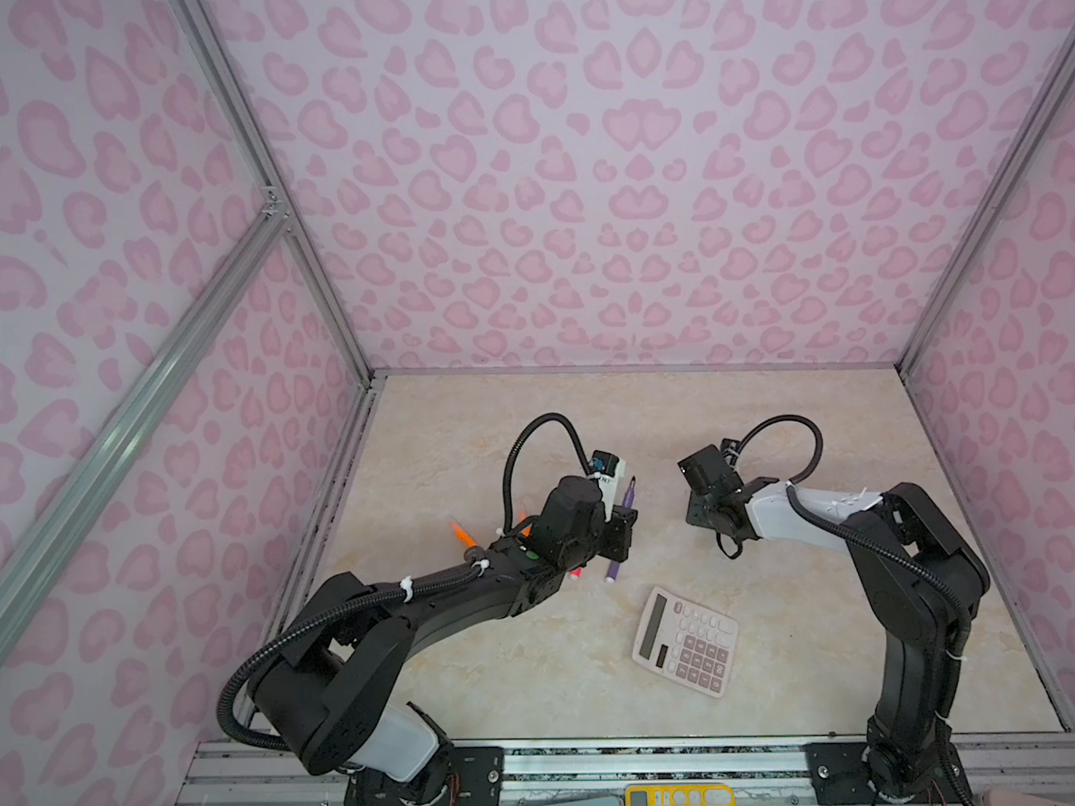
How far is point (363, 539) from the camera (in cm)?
97.8
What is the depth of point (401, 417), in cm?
117.0
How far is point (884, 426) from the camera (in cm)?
113.2
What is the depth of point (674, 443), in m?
1.109
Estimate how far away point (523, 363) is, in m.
1.262
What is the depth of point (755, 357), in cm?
125.5
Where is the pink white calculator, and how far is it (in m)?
(690, 643), 0.844 m
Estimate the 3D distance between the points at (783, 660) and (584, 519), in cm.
41.2
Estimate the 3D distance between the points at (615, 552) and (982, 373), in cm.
76.9
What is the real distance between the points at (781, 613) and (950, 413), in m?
0.571
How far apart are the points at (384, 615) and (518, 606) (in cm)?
18.0
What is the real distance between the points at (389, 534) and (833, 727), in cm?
76.0
